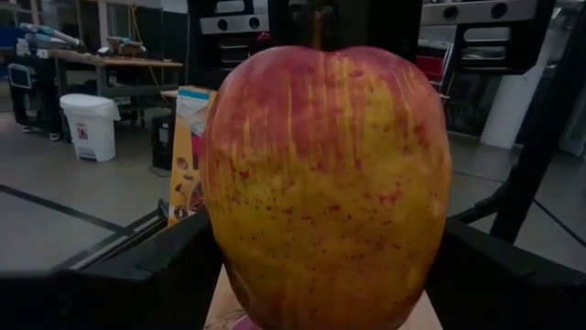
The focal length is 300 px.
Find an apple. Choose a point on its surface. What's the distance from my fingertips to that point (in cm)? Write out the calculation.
Where the fingertips would meet: at (322, 219), depth ≈ 11.0 cm
Apple: at (326, 183), depth ≈ 6.6 cm
Ahead = object depth - fingertip depth = 6.6 - 11.0 = -4.4 cm
Right of the fingertips ≈ -0.3 cm
Down from the fingertips ≈ -1.5 cm
Total distance = sqrt(ahead^2 + right^2 + down^2) = sqrt((-4.4)^2 + (-0.3)^2 + (-1.5)^2) = 4.7 cm
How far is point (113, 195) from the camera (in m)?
2.629
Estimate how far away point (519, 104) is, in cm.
464.3
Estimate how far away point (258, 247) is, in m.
0.072
